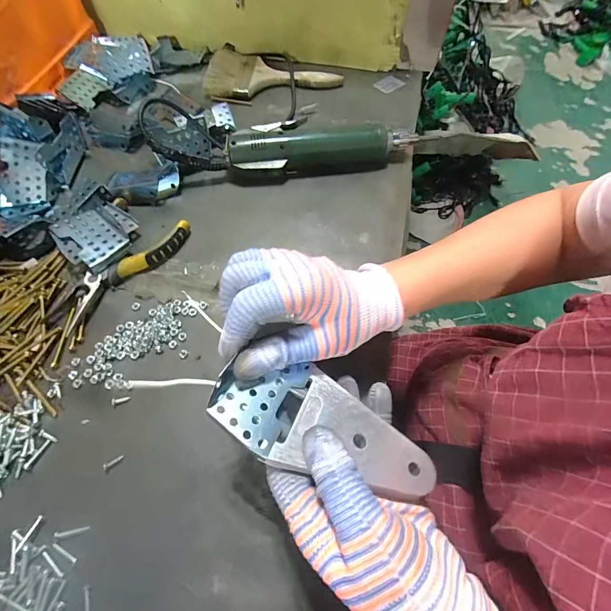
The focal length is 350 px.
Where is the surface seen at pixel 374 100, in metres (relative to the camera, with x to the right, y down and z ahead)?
(0.098, -0.290, 0.491)

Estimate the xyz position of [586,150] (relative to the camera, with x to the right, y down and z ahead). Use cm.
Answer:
(131.4, -72.5, 161.9)

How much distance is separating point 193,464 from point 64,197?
0.34m

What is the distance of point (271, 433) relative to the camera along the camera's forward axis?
0.20 m

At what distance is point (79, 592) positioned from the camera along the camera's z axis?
22.6cm

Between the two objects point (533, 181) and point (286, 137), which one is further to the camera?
point (533, 181)

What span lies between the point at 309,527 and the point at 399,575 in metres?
0.05

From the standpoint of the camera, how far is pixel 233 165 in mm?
388

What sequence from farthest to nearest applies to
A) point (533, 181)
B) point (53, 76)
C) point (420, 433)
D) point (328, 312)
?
point (533, 181) > point (53, 76) > point (420, 433) > point (328, 312)

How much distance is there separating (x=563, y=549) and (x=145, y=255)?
1.204ft

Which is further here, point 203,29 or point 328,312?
point 203,29

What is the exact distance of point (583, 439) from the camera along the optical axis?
0.597 ft

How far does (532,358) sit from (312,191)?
0.28 meters

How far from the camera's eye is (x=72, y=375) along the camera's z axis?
0.962 ft

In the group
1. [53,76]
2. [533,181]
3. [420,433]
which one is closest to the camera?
[420,433]

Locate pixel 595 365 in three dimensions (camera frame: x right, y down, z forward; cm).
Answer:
(15.5, 3.2, 18.5)

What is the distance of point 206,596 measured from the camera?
225 mm

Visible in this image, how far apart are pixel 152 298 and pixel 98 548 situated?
196 millimetres

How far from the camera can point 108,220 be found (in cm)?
35.5

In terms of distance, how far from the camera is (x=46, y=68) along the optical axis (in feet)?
1.50

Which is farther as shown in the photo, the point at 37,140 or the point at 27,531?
the point at 37,140

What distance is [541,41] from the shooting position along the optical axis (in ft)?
6.46

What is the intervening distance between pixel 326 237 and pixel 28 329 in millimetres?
292
